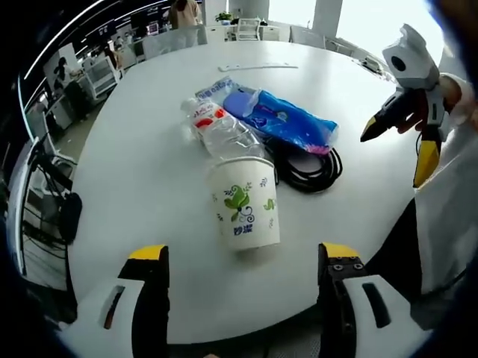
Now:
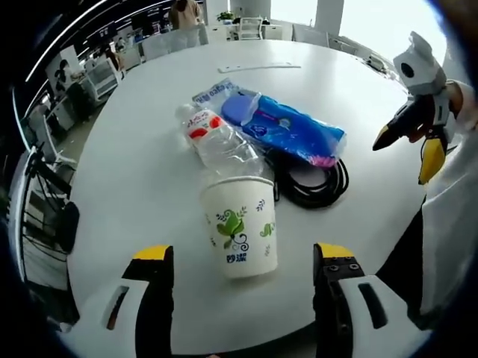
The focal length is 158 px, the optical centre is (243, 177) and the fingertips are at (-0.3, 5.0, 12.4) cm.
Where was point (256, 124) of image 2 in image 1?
[256, 116]
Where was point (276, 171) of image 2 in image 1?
[275, 159]
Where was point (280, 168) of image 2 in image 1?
[279, 156]
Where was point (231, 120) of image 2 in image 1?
[232, 113]
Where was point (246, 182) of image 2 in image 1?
[250, 161]
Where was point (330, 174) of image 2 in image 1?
[325, 162]
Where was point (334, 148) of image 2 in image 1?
[327, 138]
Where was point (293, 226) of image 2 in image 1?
[292, 208]
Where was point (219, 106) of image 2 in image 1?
[220, 101]
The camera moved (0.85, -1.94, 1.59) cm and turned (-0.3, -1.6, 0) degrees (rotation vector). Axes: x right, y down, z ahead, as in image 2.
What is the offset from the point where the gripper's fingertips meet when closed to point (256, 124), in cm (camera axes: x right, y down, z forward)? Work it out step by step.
Same point in image 1: (256, 116)
Lens distortion: small
Corrected for the turn = (256, 116) rotated by (0.3, 1.6, 0) degrees = (260, 115)
Disparity in y = 115 − 124 = -9 px, too small to triangulate
Depth ≈ 20.1 cm
Right of the camera ≈ 1.7 cm
Down from the camera ≈ -7.1 cm
Offset = (right, down, depth) − fingertips = (1.7, -7.1, 20.1) − (-0.3, 5.0, 12.4) = (2.0, -12.1, 7.7) cm
Between the fingers? no
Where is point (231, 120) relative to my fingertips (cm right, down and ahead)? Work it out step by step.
Same point in image 1: (232, 113)
Lens distortion: small
Corrected for the turn = (232, 113) rotated by (0.3, 1.6, 0) degrees = (236, 112)
Disparity in y = 112 − 120 = -8 px, too small to triangulate
Depth ≈ 25.4 cm
Right of the camera ≈ -2.1 cm
Down from the camera ≈ -9.6 cm
Offset = (right, down, depth) − fingertips = (-2.1, -9.6, 25.4) − (-0.3, 5.0, 12.4) = (-1.8, -14.6, 13.0) cm
Between the fingers? no
